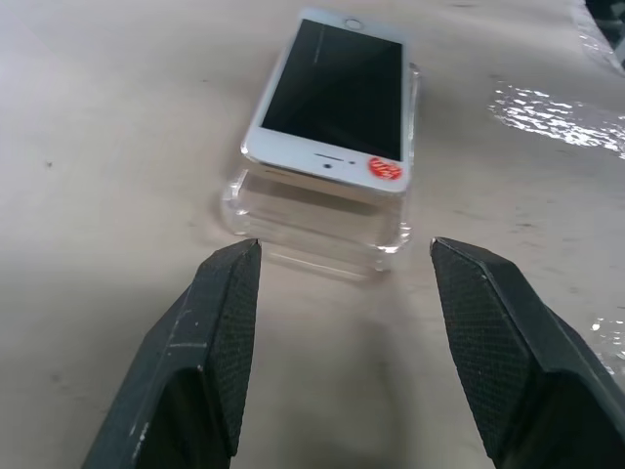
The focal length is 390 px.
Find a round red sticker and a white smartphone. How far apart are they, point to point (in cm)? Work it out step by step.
Round red sticker: pixel (389, 171), depth ≈ 12.4 cm
White smartphone: pixel (296, 131), depth ≈ 12.9 cm
Gap across the image ≈ 3.3 cm
Depth gap = 12.9 - 12.4 = 0.5 cm
Straight-line distance = √(gap across the image² + depth gap²) = √(3.3² + 0.5²) = 3.3 cm
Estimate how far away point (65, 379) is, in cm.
8.2
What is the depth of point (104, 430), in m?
0.06
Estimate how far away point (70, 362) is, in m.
0.08
